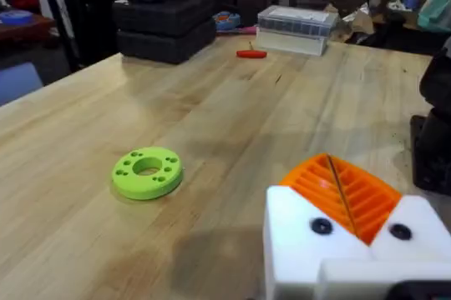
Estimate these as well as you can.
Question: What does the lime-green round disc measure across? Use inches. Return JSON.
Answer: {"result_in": 3.3}

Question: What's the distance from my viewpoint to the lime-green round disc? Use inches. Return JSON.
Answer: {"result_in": 14.7}

